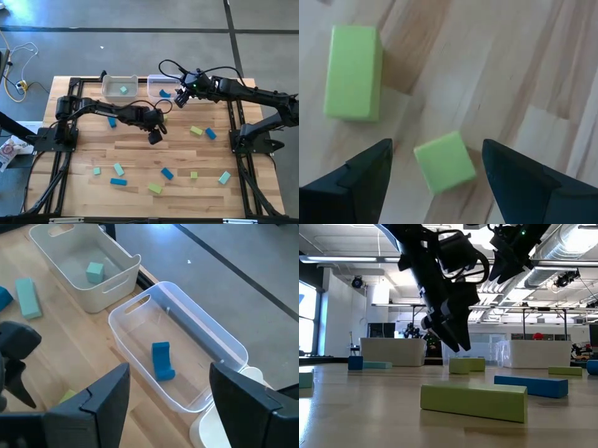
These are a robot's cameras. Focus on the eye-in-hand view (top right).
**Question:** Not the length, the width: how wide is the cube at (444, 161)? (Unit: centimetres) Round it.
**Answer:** It measures about 3 centimetres.

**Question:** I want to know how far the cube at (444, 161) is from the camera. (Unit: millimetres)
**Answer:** About 120 millimetres from the camera.

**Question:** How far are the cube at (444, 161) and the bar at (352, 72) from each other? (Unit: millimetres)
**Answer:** Estimated: 78 millimetres.

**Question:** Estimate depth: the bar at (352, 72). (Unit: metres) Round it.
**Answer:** 0.12 metres from the camera.

